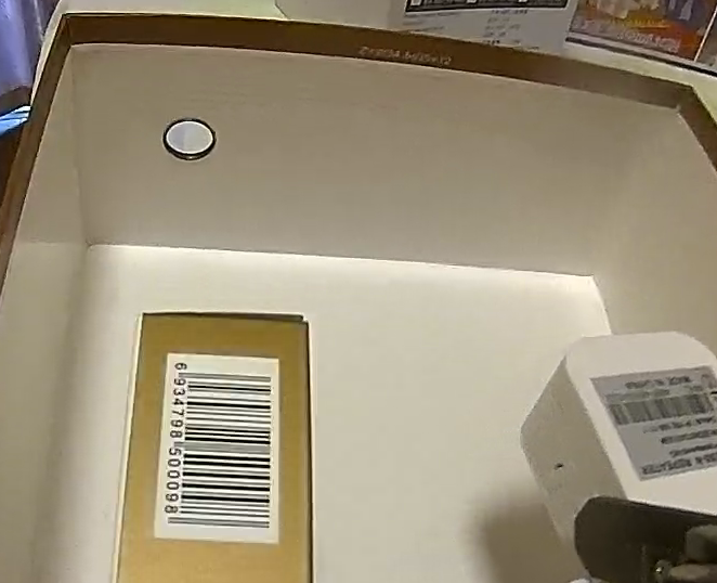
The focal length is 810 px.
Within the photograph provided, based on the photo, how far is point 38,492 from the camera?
0.247 meters

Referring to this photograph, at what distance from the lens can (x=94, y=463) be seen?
279mm

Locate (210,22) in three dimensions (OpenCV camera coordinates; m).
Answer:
(-0.050, -0.098, 0.278)

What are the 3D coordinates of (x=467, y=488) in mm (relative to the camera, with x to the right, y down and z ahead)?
(43, 74, 303)

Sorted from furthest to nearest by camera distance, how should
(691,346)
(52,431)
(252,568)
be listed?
(52,431), (691,346), (252,568)

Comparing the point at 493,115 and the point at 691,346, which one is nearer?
the point at 691,346

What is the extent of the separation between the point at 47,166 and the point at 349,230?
0.147 m

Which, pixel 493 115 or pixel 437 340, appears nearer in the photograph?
pixel 493 115

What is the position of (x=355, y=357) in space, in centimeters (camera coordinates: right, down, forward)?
(-0.1, 2.7, 33.5)

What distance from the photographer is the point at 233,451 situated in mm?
141

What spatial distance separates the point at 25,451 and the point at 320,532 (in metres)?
0.110

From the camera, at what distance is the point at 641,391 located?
0.674ft

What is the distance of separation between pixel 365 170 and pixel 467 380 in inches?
3.80

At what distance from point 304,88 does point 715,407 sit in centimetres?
18.3

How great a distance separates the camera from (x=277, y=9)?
0.514 m

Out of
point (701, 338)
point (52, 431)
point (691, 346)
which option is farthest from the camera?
point (701, 338)

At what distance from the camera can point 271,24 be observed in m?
0.281

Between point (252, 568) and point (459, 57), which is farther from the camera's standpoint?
point (459, 57)

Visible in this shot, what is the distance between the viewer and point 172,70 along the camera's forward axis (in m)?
0.284

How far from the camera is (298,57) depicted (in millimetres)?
287

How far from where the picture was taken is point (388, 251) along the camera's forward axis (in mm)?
369

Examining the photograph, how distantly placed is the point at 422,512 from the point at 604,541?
12.7 cm

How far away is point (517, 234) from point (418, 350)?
0.073 m
